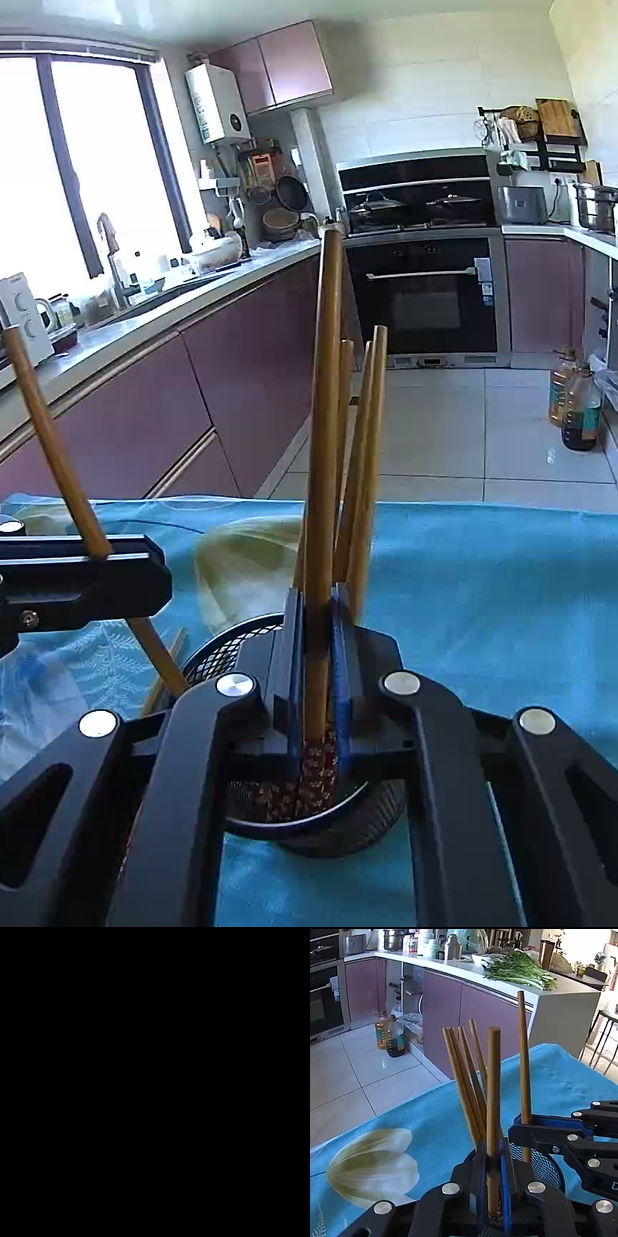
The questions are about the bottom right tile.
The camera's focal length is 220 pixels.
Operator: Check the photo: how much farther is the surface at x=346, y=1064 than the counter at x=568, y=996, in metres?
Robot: 0.90
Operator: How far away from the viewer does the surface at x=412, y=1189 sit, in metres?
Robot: 0.24
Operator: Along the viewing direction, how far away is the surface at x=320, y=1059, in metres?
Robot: 1.68
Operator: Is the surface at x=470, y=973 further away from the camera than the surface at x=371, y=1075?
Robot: no
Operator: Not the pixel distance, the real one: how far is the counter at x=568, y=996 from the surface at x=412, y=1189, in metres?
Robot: 0.83
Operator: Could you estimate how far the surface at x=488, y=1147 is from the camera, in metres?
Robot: 0.11
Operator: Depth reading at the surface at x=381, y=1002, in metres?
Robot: 2.11
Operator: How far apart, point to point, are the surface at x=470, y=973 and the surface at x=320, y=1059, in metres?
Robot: 1.57
